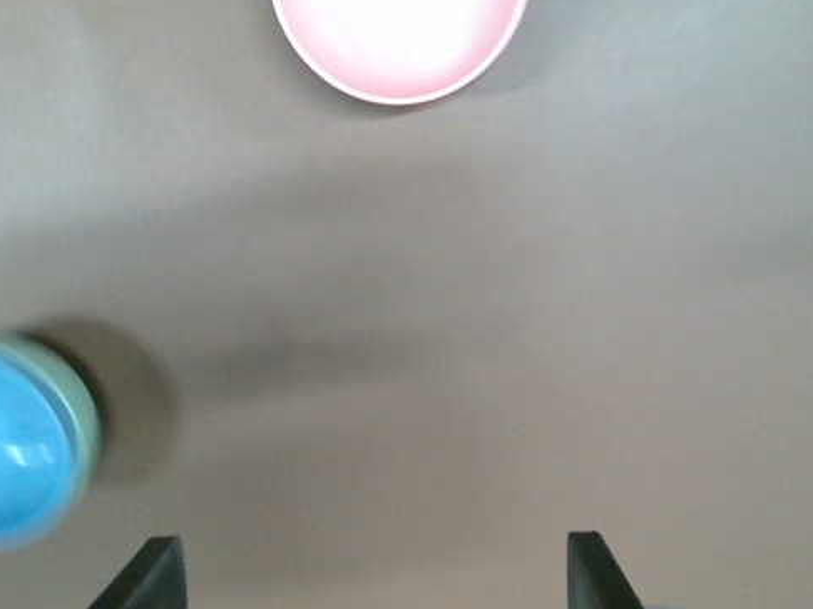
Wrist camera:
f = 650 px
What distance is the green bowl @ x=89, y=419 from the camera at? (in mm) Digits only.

448

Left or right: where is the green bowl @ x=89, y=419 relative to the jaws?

left

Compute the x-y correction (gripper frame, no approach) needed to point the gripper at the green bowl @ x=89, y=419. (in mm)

218 to the left, 52 down

